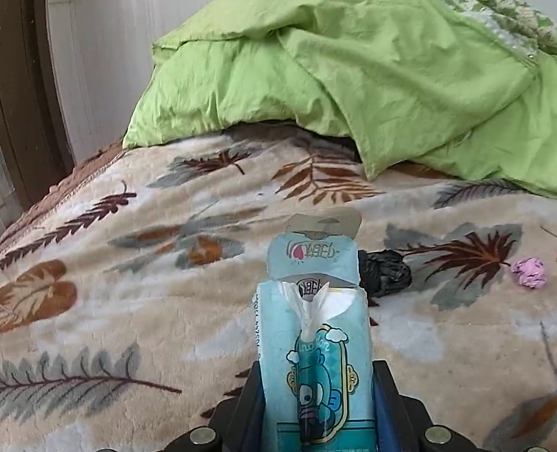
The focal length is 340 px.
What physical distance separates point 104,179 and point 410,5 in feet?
1.762

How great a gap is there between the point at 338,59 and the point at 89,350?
1.367ft

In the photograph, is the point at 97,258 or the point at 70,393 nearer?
the point at 70,393

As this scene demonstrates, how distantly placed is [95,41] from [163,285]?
903mm

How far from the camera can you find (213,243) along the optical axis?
0.309m

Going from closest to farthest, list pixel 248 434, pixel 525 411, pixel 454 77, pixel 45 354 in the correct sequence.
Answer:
pixel 248 434
pixel 525 411
pixel 45 354
pixel 454 77

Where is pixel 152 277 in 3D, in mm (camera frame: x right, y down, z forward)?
(-109, 40, 274)

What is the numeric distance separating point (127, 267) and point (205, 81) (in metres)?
0.335

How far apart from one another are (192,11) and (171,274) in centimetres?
74.5

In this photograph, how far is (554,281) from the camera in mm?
234

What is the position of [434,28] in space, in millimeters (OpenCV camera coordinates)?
(212, -302, 400)

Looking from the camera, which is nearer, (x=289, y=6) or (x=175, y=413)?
(x=175, y=413)

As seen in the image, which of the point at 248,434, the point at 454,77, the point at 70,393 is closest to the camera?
the point at 248,434

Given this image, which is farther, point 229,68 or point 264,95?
point 229,68

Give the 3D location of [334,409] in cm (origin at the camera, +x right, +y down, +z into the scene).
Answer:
(1.6, 5.3, 8.8)

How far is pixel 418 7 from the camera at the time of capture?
0.412m

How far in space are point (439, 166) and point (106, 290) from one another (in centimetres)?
42.4

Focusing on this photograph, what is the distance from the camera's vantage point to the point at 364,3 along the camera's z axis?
39.2cm

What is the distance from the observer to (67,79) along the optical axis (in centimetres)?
78.9

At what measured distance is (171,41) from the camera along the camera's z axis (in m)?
0.605

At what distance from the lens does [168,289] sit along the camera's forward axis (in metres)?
0.259

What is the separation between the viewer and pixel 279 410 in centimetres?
8.9

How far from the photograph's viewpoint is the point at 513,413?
0.143 metres
